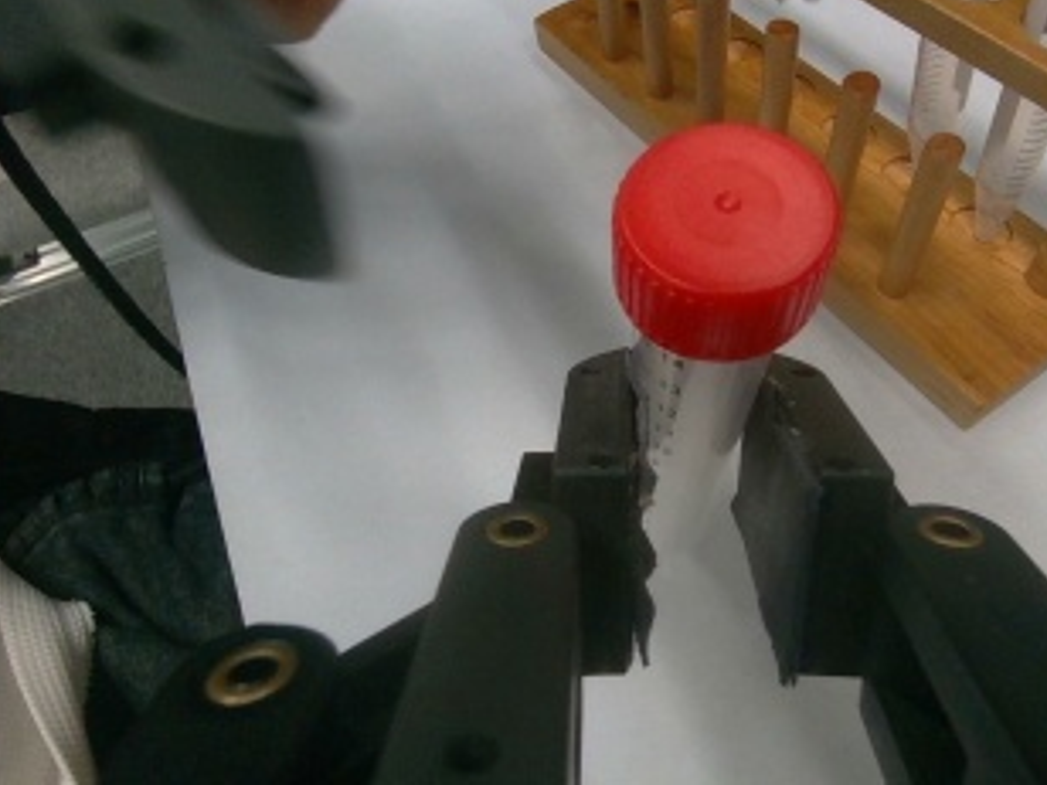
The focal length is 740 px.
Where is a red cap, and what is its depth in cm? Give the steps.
Location: (725, 202)
Edges: (725, 127), (725, 358)
Span in pixels = 358 - 127 = 231 px
Actual span ≈ 1.8 cm
Depth = focal length × actual span / span in pixels = 740 × 1.8 / 231 = 5.8 cm
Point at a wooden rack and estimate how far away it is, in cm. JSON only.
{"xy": [970, 310], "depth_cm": 22.1}
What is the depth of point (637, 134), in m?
0.29
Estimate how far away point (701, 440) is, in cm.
8.4
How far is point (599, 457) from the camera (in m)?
0.08
